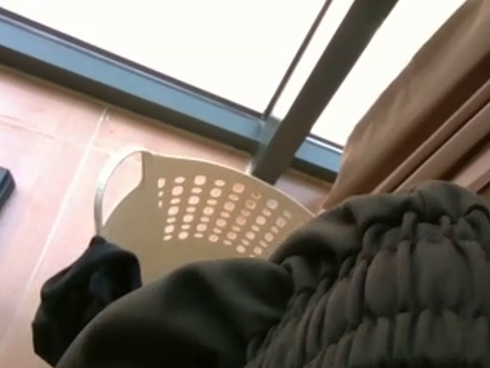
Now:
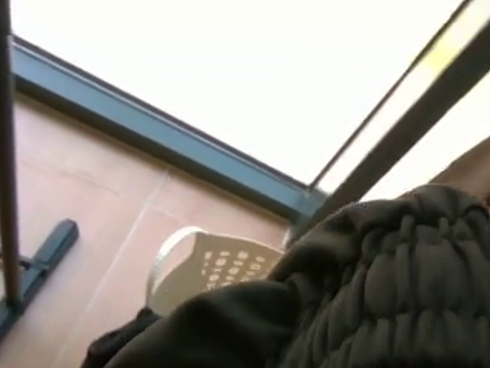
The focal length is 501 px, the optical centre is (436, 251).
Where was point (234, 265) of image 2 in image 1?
[193, 193]
